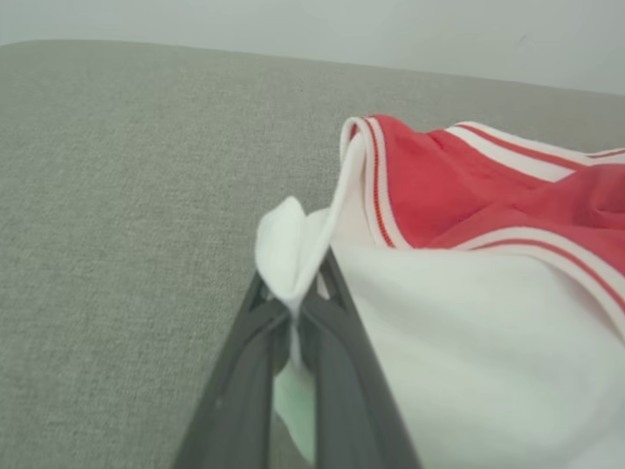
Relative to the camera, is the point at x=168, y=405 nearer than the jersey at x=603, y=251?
No.
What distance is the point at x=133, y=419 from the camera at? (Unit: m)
0.146 metres.
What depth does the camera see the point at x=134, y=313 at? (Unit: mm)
172 millimetres.
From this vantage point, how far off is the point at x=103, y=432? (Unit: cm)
14.1 centimetres.
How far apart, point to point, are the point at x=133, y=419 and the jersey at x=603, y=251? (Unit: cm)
16.1 centimetres.
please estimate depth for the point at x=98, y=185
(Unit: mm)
222 millimetres.
